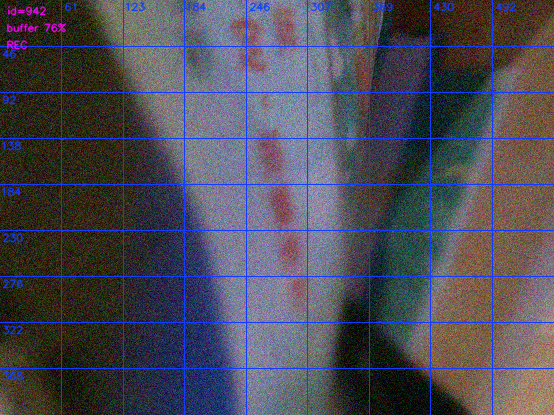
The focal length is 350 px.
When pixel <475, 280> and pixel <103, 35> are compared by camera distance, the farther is pixel <475, 280>.
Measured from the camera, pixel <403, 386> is 2.5 inches away.
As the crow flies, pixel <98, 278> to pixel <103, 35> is 1.3 inches.
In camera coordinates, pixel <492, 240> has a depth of 7.7 inches.
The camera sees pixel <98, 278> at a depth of 1.9 inches.
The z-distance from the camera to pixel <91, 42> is 1.8 inches.
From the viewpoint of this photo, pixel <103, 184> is 1.9 inches away.
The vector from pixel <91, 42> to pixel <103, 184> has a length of 0.8 inches.
